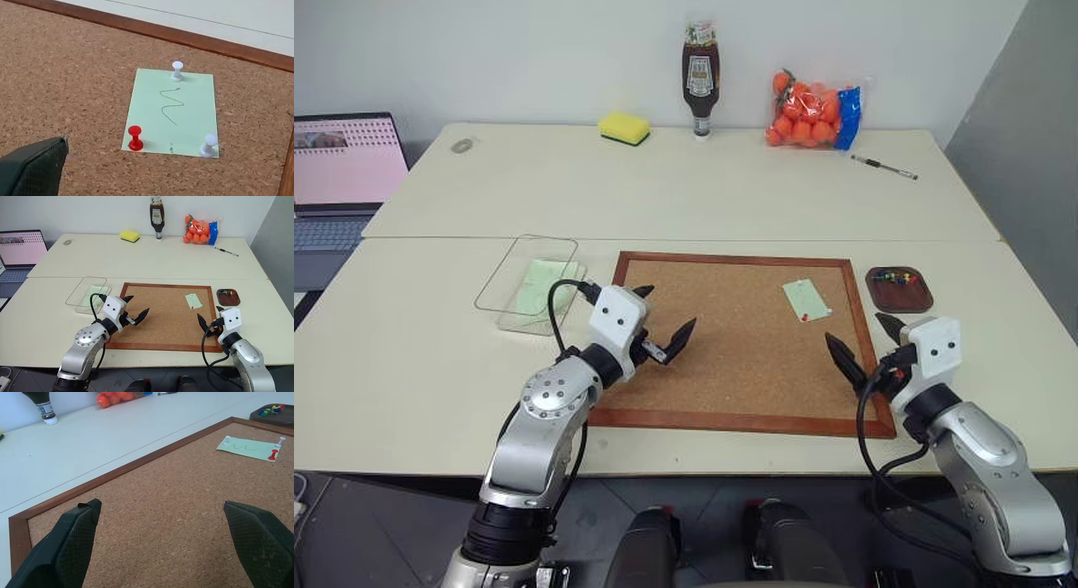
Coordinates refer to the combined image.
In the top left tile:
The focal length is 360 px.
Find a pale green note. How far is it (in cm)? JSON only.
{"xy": [171, 112], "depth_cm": 20.8}
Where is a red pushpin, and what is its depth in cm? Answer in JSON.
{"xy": [136, 137], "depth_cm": 18.6}
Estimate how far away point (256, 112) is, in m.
0.214
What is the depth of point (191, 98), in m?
0.220
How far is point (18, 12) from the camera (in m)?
0.305
